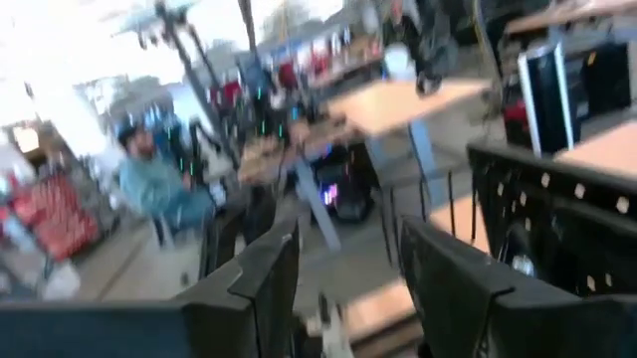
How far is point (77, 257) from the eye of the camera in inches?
145.17

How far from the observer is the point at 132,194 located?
227.8 centimetres

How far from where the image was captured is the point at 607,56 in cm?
223.4

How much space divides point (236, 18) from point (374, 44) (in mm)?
1841

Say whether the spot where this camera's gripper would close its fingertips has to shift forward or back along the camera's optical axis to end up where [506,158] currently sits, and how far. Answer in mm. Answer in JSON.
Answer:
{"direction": "forward", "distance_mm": 158}

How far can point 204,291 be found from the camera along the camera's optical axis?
0.06 m

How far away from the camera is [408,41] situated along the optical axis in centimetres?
412.1

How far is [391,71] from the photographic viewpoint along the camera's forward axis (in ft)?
13.70

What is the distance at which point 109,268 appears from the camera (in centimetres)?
346.8

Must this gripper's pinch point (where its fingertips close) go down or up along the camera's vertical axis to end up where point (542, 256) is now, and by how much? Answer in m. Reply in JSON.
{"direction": "down", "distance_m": 0.044}

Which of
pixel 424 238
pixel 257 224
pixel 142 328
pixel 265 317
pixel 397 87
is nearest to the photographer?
pixel 142 328

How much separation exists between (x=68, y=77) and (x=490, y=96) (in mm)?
4709

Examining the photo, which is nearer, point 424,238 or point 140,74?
point 424,238

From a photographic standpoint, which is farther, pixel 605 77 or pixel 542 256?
pixel 605 77

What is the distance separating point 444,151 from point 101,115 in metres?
3.93

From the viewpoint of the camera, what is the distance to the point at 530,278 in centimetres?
6.5

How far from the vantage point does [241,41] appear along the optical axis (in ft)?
13.13

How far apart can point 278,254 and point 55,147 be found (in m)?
4.63

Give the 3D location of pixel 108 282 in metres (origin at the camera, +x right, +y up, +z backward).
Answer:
(-2.054, -1.026, -3.150)

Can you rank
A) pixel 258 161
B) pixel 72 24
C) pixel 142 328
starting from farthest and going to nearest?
1. pixel 72 24
2. pixel 258 161
3. pixel 142 328

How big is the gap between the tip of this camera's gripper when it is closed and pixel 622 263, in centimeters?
20.6

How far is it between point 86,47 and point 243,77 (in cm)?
197.4

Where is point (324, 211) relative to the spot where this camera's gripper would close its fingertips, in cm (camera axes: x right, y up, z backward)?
(3.9, -21.6, -221.6)

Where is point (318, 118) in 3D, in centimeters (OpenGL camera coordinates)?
(-0.1, 48.6, -263.4)

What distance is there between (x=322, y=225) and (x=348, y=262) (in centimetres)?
31.8

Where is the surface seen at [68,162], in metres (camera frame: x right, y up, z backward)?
(-2.879, 0.185, -3.690)

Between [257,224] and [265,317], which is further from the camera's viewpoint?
[257,224]
